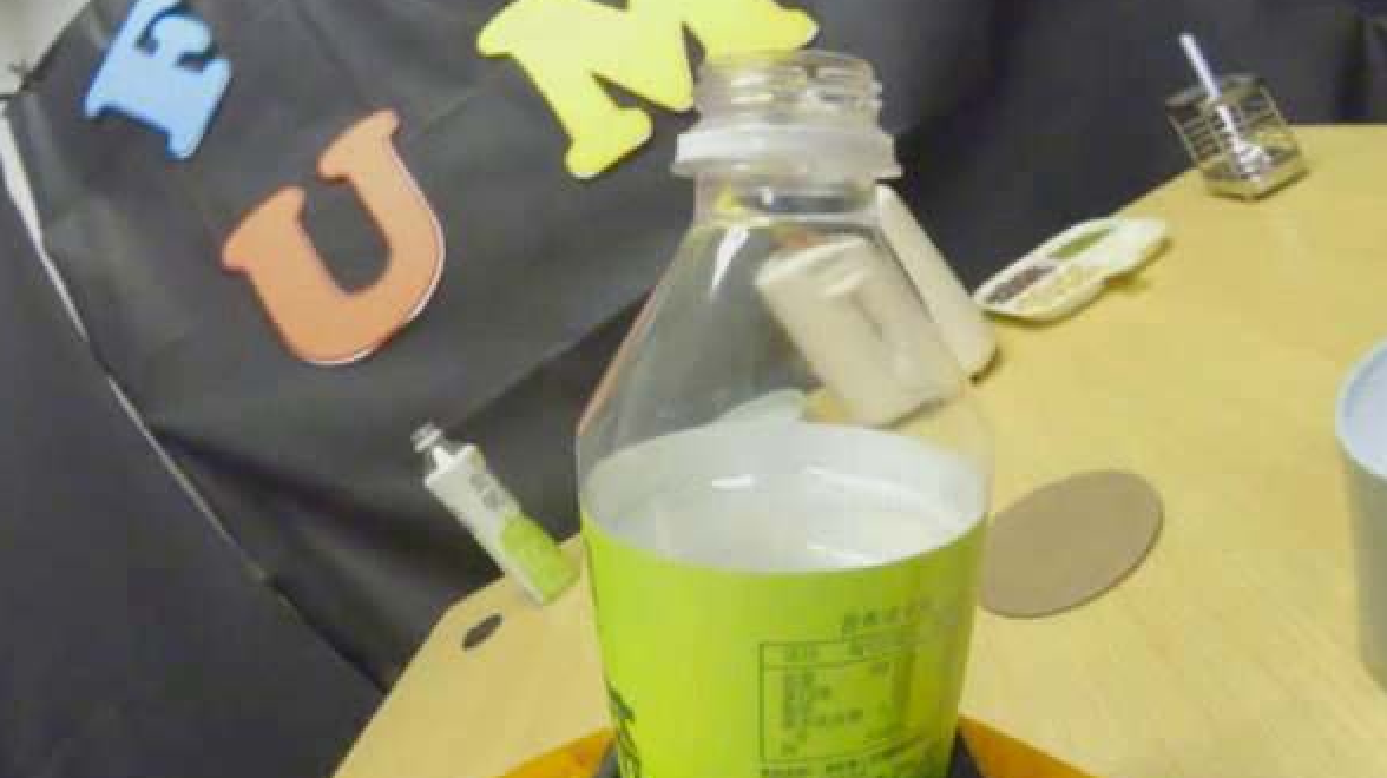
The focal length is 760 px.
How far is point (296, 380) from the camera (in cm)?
79.3
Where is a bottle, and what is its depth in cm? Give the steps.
Location: (784, 437)
Endpoints: (585, 540), (986, 500)
Apparent size = sqrt((986 - 585)^2 + (540 - 500)^2) = 403 px
Real size: about 5.7 cm
Depth = focal length * real size / apparent size = 760 * 5.7 / 403 = 10.7 cm
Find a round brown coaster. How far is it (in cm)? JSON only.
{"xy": [1079, 526], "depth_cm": 32.6}
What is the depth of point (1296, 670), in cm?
18.3
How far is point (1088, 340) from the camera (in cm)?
52.6
